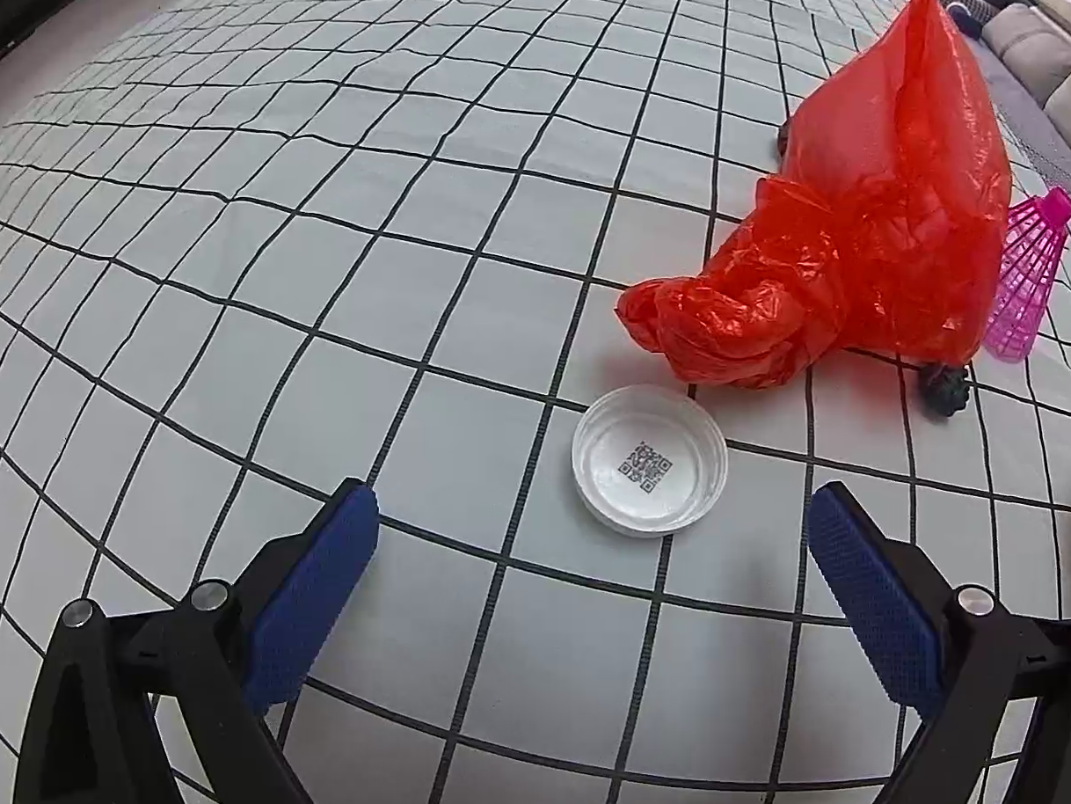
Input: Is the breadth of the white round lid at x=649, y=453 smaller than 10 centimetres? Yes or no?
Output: yes
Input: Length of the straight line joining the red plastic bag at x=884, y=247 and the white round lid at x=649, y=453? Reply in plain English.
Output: I'd say 8.8 centimetres.
